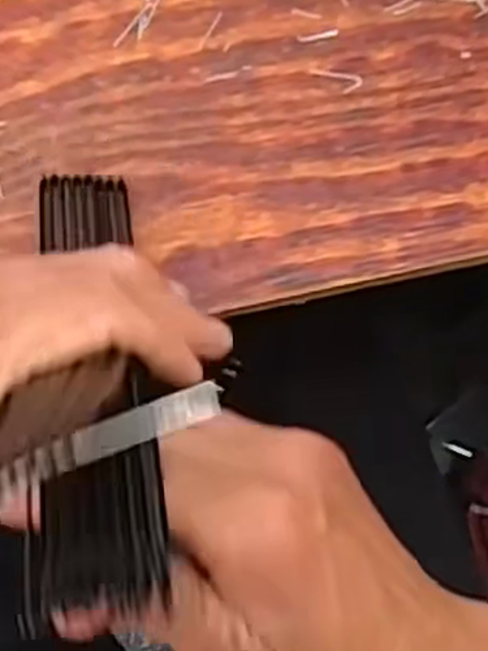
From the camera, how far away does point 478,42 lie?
439 millimetres

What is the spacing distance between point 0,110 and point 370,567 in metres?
0.28

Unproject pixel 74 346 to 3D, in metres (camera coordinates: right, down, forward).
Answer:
(-0.047, 0.006, 0.263)

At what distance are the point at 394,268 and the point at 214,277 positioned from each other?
0.254ft

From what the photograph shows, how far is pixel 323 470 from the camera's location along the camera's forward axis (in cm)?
26.5

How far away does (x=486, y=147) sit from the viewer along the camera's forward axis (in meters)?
0.42

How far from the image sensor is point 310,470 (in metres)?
0.26

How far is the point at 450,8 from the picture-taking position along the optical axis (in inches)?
17.44

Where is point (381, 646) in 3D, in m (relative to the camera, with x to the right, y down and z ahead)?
(0.038, 0.088, 0.250)

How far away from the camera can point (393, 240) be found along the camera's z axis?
1.353 ft

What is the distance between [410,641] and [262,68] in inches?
10.73

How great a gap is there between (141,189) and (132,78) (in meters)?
0.05

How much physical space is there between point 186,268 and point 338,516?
177mm

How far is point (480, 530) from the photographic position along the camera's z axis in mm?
1006

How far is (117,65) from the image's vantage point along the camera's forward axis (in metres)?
0.44

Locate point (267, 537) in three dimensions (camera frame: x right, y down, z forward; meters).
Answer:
(0.006, 0.055, 0.242)

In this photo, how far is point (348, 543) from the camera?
25.2 centimetres

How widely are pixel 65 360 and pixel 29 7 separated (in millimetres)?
243
